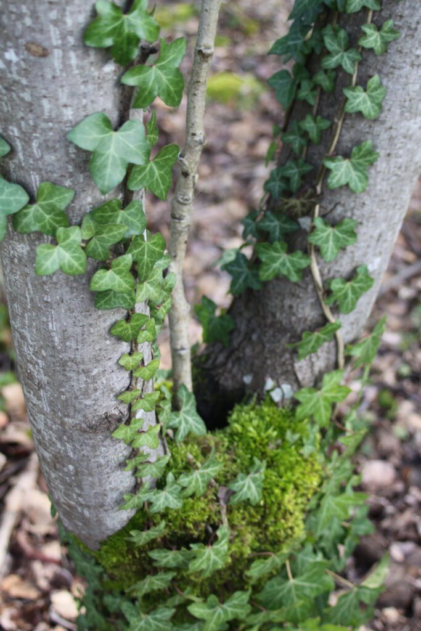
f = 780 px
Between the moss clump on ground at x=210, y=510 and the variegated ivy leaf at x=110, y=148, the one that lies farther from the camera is the moss clump on ground.
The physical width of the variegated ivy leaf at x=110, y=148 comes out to 0.042 m.
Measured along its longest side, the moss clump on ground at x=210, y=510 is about 0.201 m.
